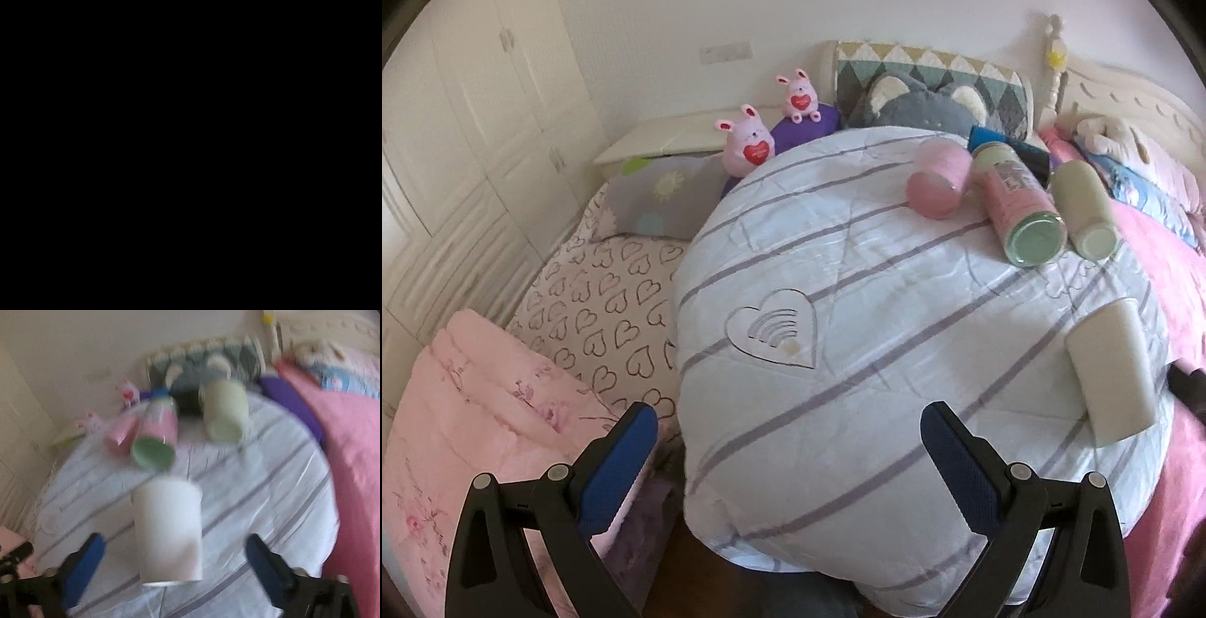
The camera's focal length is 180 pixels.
- Now find how far the striped white quilt at column 249, row 496 is from the plain white paper cup at column 168, row 531. Answer in cm.
- around 11.2 cm
- does pixel column 263, row 603 sit closer to the lens than the striped white quilt at column 249, row 496 does
Write 1 for yes and 0 for no.
- 1
- Let me know whether the plain white paper cup at column 168, row 531 is farther from the camera than 6 cm. Write 1 for yes and 0 for no.
- 1
- Quick one: depth of pixel column 182, row 491? Answer in cm.
- around 16.2 cm
- how far is pixel column 150, row 405 from pixel column 136, row 514 in real life
Answer in cm.
- around 23.5 cm
